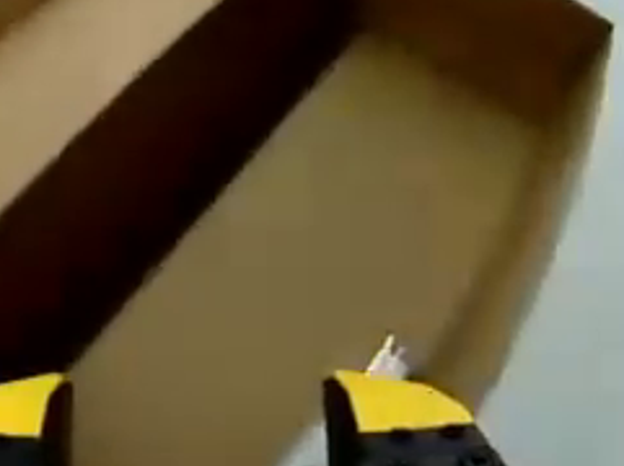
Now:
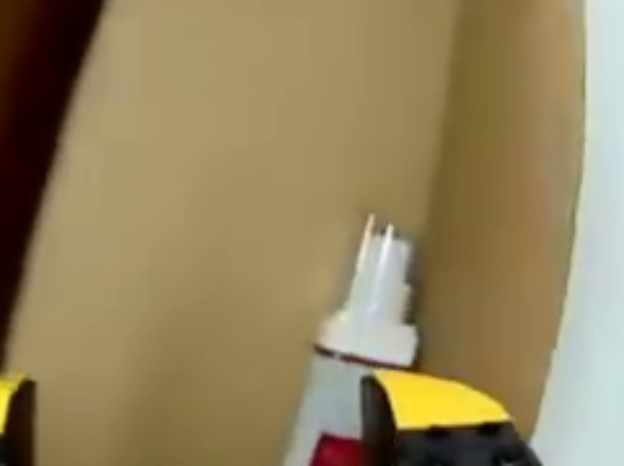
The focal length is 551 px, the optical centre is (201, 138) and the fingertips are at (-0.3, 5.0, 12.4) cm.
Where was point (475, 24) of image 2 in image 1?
[506, 239]
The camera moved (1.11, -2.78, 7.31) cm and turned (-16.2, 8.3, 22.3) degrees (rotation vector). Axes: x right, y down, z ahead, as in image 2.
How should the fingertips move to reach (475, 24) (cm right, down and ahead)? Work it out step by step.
Match in image 1: (506, 239)
Lens distortion: too large to triangulate
Estimated depth ≈ 16.1 cm
Right of the camera ≈ 8.9 cm
Down from the camera ≈ -3.7 cm
Offset = (right, down, depth) − fingertips = (8.9, -3.7, 16.1) − (-0.3, 5.0, 12.4) = (9.2, -8.7, 3.7) cm
Between the fingers? no
